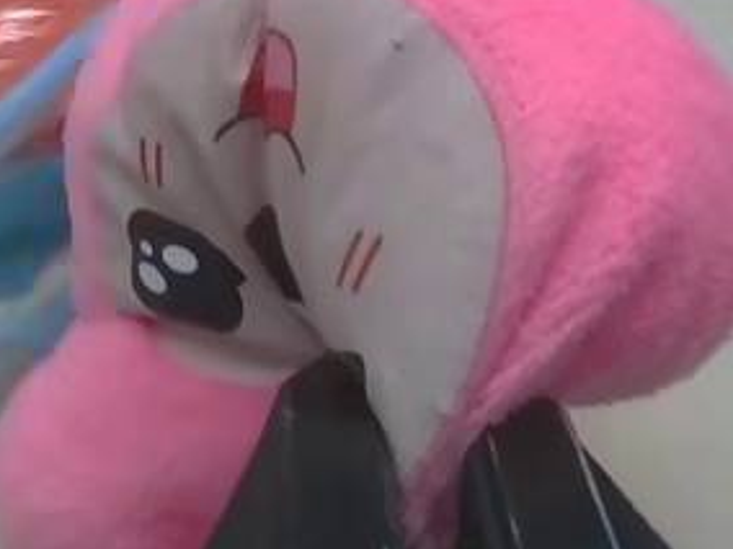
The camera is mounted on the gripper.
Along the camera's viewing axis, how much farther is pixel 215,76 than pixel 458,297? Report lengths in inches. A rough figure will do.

1 inch

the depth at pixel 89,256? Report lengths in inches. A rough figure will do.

4 inches

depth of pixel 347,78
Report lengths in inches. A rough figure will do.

3 inches

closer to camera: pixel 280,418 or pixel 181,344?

Pixel 280,418

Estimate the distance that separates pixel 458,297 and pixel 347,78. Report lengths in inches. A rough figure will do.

1 inch

